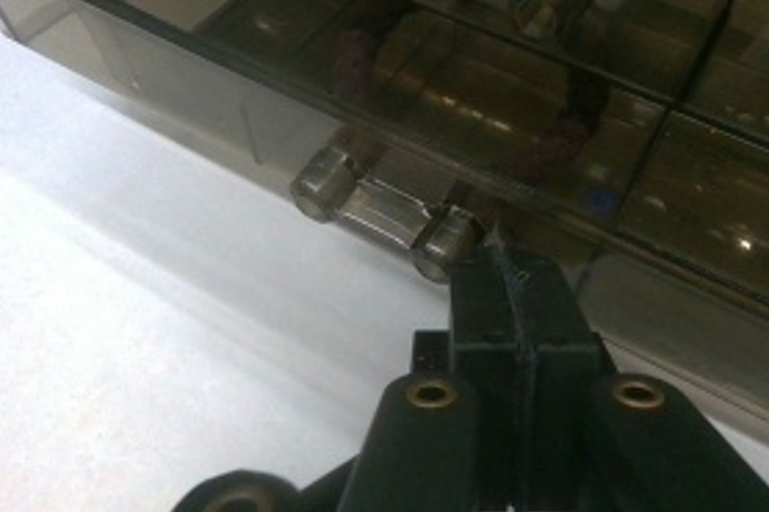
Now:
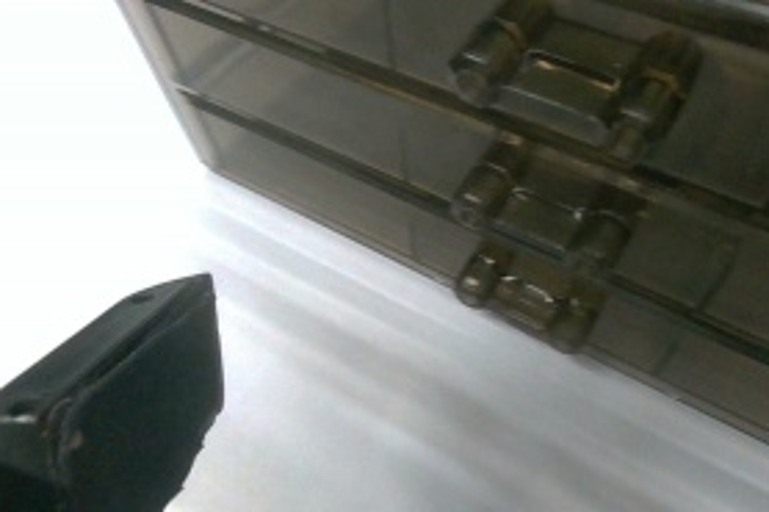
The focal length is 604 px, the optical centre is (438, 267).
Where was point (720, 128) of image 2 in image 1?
[635, 13]
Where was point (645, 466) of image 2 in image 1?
hidden
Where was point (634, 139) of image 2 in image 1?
[547, 16]
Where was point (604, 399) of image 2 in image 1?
hidden
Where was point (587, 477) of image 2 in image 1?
hidden
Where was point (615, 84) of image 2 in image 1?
out of view
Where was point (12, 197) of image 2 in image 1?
out of view
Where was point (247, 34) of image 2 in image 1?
out of view
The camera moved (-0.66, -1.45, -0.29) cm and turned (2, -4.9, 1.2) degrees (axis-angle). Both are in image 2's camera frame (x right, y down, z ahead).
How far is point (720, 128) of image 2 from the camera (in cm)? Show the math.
In image 1: (635, 13)
Lens distortion: small
Corrected for the turn = (635, 13) rotated by (-2, 4.9, -1.2) degrees = (685, 25)
Shift in y = 25 - 128 = -103 px
Pixels from centre = 25 - 267 = -242 px
Depth = (focal length * move down - pixels from centre * move ahead) / shift = (604 * (-1.45) - (-242) * (-0.29)) / (-103) = (-875.8 - 70.18) / (-103) = -945.98 / (-103) = 9.2 cm
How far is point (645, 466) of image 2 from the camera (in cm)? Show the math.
In image 1: hidden, so can't triangulate
Depth: about 14.5 cm
